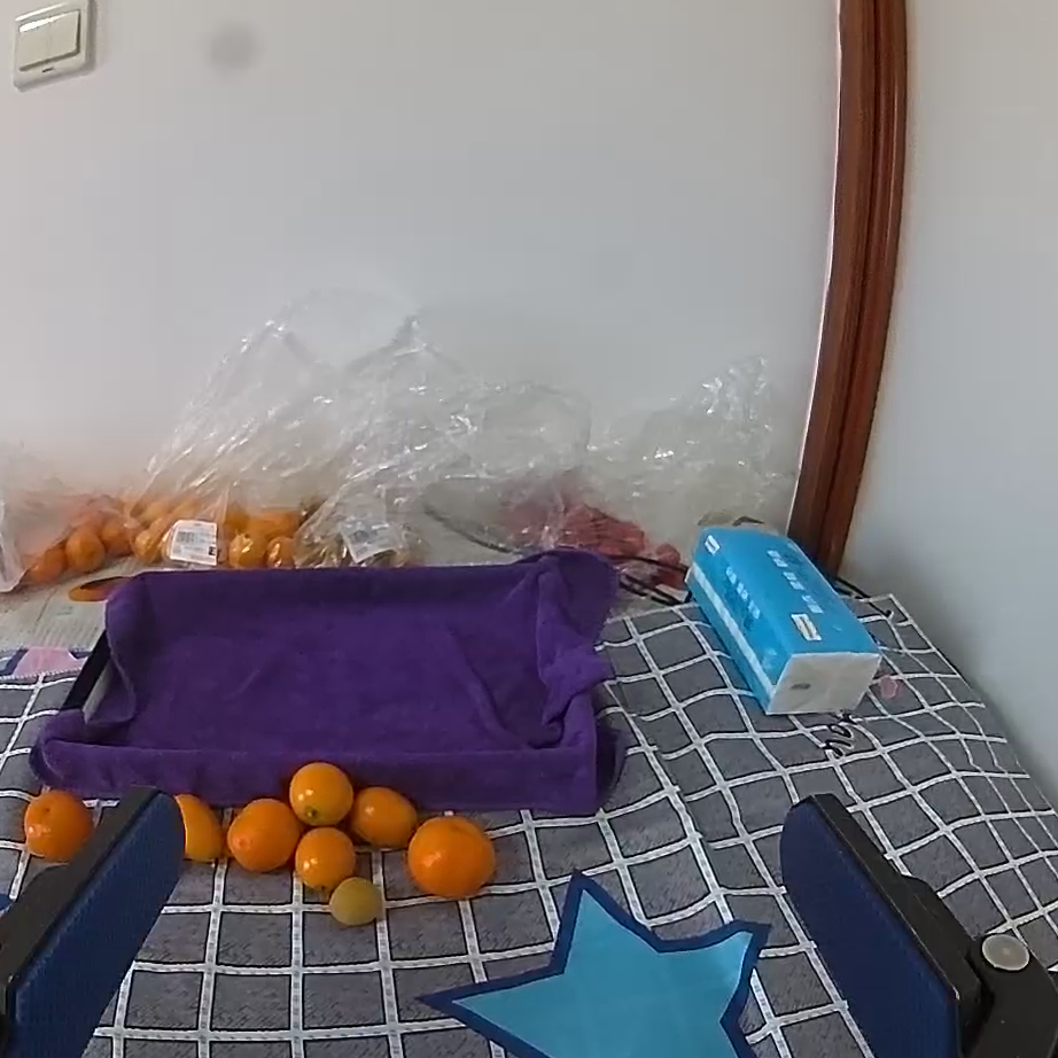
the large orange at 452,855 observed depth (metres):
0.324
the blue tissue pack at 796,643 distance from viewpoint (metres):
0.423
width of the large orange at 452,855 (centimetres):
4.2
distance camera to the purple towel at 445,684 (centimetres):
47.1
